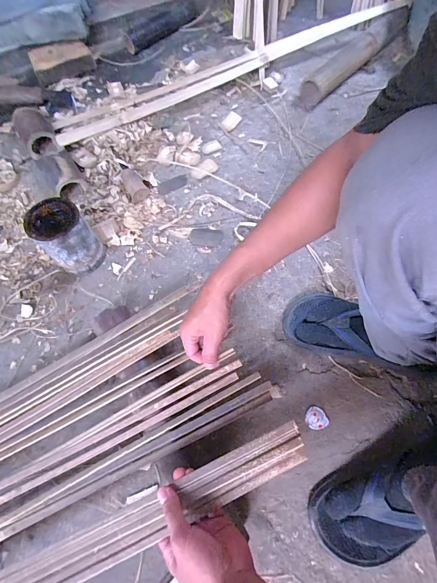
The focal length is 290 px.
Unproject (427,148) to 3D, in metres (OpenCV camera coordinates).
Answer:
(0.125, -0.085, 0.175)

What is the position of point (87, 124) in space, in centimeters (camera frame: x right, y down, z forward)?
(-35.5, -45.2, 79.2)

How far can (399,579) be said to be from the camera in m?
0.44

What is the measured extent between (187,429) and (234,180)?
1.876 feet

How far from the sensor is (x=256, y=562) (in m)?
0.45

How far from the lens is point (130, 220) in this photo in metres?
0.69

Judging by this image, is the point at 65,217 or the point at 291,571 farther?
the point at 65,217

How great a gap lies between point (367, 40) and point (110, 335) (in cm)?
108.3

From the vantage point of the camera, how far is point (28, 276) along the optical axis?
2.112ft

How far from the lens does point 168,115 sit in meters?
0.84

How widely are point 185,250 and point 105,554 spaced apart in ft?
1.70

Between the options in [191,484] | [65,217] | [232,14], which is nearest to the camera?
[191,484]

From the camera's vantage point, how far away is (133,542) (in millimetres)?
365

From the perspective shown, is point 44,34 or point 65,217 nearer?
point 65,217

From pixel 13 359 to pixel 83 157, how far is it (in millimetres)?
516

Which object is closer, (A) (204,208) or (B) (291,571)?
(B) (291,571)

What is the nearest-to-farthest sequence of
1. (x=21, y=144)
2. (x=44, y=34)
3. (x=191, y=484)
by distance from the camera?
(x=191, y=484) < (x=21, y=144) < (x=44, y=34)

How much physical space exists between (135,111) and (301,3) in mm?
920

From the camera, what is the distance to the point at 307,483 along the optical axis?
0.49 meters

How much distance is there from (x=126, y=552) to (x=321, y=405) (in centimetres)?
36.2

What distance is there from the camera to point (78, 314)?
61.1 centimetres

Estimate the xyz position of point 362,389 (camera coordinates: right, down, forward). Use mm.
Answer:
(265, 181, 539)

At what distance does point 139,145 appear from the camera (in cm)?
75.3
